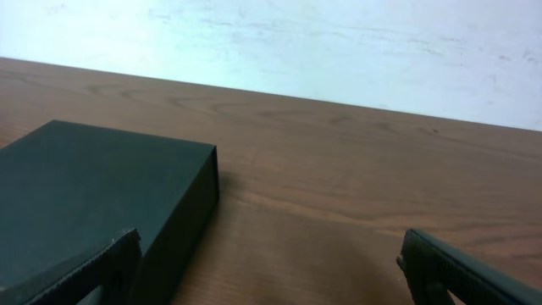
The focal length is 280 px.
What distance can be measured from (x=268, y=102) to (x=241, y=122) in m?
0.098

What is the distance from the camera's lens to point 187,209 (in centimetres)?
24.4

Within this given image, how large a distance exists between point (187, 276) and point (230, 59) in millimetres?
452

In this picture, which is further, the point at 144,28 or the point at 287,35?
the point at 144,28

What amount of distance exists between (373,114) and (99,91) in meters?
0.579

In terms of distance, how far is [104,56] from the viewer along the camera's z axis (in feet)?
2.171

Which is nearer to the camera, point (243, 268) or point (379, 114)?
point (243, 268)

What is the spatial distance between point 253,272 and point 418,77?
0.464 metres

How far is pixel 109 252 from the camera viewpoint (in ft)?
0.258

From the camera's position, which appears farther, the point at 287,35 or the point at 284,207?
the point at 287,35

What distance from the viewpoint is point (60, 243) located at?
18.7cm

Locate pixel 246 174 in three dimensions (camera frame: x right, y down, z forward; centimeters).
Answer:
(-3.0, 3.3, 38.4)

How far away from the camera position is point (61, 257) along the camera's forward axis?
0.179 meters

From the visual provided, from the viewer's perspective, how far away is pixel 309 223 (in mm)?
319

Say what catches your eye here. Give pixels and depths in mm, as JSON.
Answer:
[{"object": "pale wall", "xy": [339, 42], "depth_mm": 514}]

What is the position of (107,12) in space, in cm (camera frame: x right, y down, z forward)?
(-35.4, -30.6, 60.0)

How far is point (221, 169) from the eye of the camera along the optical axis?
0.390 m

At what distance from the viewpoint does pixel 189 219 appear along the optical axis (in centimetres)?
25.3
